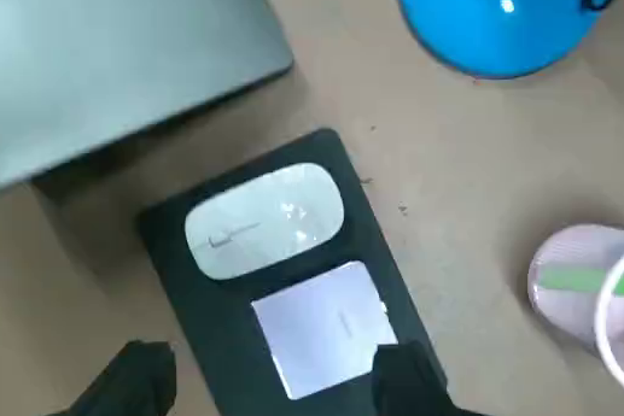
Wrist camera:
**Before I do anything, I need to know how wide the phone at pixel (322, 326) is.
(A) 4cm
(B) 2cm
(C) 9cm**
(C)

**Could you tell me the width of the white mouse at pixel (267, 235)?
(A) 3cm
(B) 6cm
(C) 11cm
(D) 22cm**
(B)

**What would the white mouse at pixel (267, 235) measure tip to tip?
(A) 1cm
(B) 11cm
(C) 5cm
(D) 3cm**
(B)

**What is the depth value of the grey laptop at pixel (86, 21)?
(A) 13cm
(B) 3cm
(C) 6cm
(D) 28cm**
(D)

**Tell me how far into the scene the phone at pixel (322, 326) sits, measured from the camera.
(A) 33cm
(B) 47cm**
(A)

